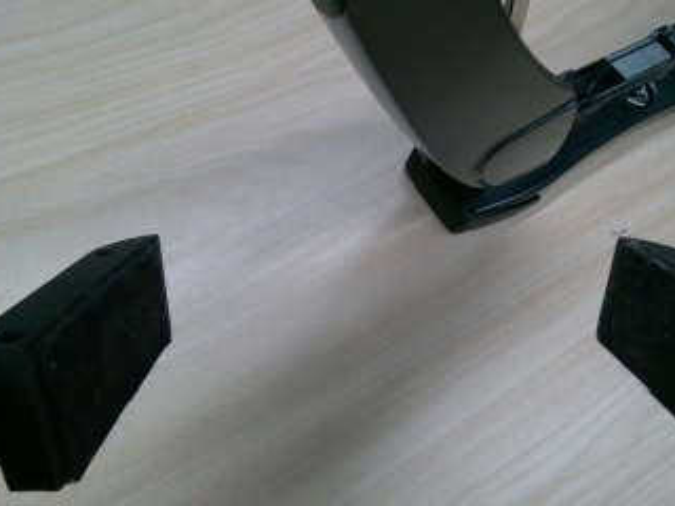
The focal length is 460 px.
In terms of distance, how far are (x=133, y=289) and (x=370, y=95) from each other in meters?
0.189

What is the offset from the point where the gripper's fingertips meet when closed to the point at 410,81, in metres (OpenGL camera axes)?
(0.003, 0.040, 0.010)

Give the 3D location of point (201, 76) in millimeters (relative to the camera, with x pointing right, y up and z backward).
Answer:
(-69, 89, -234)

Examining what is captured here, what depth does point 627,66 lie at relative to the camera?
0.210 metres

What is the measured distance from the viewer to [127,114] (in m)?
0.221

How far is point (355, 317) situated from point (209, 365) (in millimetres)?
61

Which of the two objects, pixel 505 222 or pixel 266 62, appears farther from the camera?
pixel 266 62

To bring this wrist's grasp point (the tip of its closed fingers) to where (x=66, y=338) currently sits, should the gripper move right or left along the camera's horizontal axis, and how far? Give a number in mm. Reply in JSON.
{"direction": "left", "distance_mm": 51}

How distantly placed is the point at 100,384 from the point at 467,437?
0.148m

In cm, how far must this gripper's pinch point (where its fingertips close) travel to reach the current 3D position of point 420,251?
10.0

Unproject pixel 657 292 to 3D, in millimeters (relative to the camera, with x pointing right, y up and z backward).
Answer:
(57, -7, -80)

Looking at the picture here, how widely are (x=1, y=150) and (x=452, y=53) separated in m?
0.206

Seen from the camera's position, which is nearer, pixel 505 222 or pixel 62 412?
pixel 62 412

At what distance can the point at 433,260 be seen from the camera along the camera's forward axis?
20.7 cm

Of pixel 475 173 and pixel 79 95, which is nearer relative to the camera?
pixel 475 173

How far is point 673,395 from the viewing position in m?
0.078

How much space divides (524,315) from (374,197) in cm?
8.7

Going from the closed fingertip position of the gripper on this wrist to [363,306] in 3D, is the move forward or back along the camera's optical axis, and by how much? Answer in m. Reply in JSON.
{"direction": "forward", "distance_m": 0.084}

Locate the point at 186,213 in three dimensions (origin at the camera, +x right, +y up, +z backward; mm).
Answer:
(-66, 17, -204)

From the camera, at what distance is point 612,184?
0.234 m

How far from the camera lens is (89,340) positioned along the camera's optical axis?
0.070m

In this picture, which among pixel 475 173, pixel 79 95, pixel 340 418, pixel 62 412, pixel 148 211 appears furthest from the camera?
pixel 79 95

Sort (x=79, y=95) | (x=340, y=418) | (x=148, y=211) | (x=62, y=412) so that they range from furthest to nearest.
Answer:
(x=79, y=95) > (x=148, y=211) > (x=340, y=418) > (x=62, y=412)

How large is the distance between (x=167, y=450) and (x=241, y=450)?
2.6cm

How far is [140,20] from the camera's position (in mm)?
245

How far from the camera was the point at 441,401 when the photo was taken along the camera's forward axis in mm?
183

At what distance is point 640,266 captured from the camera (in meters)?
0.083
